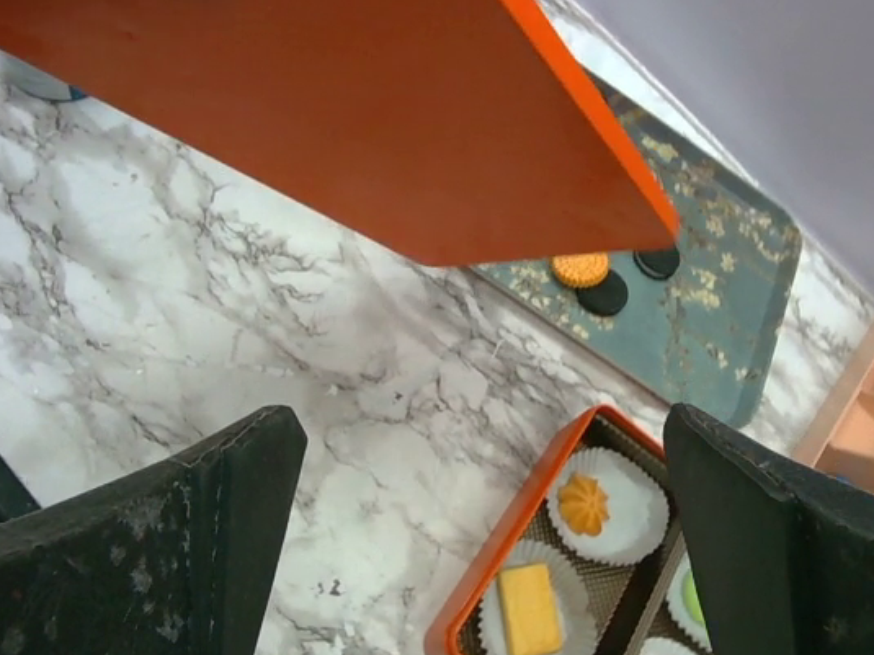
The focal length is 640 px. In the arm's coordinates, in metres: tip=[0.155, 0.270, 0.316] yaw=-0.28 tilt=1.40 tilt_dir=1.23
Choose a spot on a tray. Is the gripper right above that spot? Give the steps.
Tray: at (629, 610)
Where the gripper would land: (333, 597)
Gap right in the picture ≈ 0.193 m
Gap up in the picture ≈ -0.003 m
Picture right, in the arm's axes = (cos(yaw), sin(yaw)) = (cos(-0.28), sin(-0.28)) = (0.961, -0.276)
Picture up, in the arm's axes = (-sin(yaw), cos(yaw)) = (0.276, 0.961)
Move = gap right × picture right + gap up × picture up = 0.193 × (0.961, -0.276) + (-0.003) × (0.276, 0.961) = (0.185, -0.056) m
New position = tip + move = (0.155, 0.270) + (0.185, -0.056) = (0.340, 0.214) m
Length of the move = √(0.185² + (-0.056)²) = 0.193 m
Lined up (within 0.02 m)? 0.193 ≥ 0.02, so no
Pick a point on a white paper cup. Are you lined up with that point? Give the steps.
White paper cup: at (633, 533)
Where the gripper would land: (333, 597)
Gap right in the picture ≈ 0.210 m
Gap up in the picture ≈ 0.052 m
Picture right, in the arm's axes = (cos(yaw), sin(yaw)) = (cos(-0.28), sin(-0.28)) = (0.961, -0.276)
Picture up, in the arm's axes = (-sin(yaw), cos(yaw)) = (0.276, 0.961)
Move = gap right × picture right + gap up × picture up = 0.210 × (0.961, -0.276) + 0.052 × (0.276, 0.961) = (0.216, -0.008) m
New position = tip + move = (0.155, 0.270) + (0.216, -0.008) = (0.371, 0.262) m
Length of the move = √(0.216² + (-0.008)²) = 0.216 m
Lined up (within 0.02 m)? 0.216 ≥ 0.02, so no
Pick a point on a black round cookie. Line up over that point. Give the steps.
Black round cookie: at (603, 299)
Where the gripper would land: (333, 597)
Gap right in the picture ≈ 0.196 m
Gap up in the picture ≈ 0.247 m
Picture right, in the arm's axes = (cos(yaw), sin(yaw)) = (cos(-0.28), sin(-0.28)) = (0.961, -0.276)
Picture up, in the arm's axes = (-sin(yaw), cos(yaw)) = (0.276, 0.961)
Move = gap right × picture right + gap up × picture up = 0.196 × (0.961, -0.276) + 0.247 × (0.276, 0.961) = (0.257, 0.183) m
New position = tip + move = (0.155, 0.270) + (0.257, 0.183) = (0.412, 0.453) m
Length of the move = √(0.257² + 0.183²) = 0.315 m
Lined up before moving (within 0.02 m)? 0.315 ≥ 0.02, so no
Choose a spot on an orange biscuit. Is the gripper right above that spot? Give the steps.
Orange biscuit: at (579, 271)
Where the gripper would land: (333, 597)
Gap right in the picture ≈ 0.169 m
Gap up in the picture ≈ 0.263 m
Picture right, in the arm's axes = (cos(yaw), sin(yaw)) = (cos(-0.28), sin(-0.28)) = (0.961, -0.276)
Picture up, in the arm's axes = (-sin(yaw), cos(yaw)) = (0.276, 0.961)
Move = gap right × picture right + gap up × picture up = 0.169 × (0.961, -0.276) + 0.263 × (0.276, 0.961) = (0.235, 0.206) m
New position = tip + move = (0.155, 0.270) + (0.235, 0.206) = (0.390, 0.476) m
Length of the move = √(0.235² + 0.206²) = 0.313 m
Lined up (within 0.02 m)? 0.313 ≥ 0.02, so no
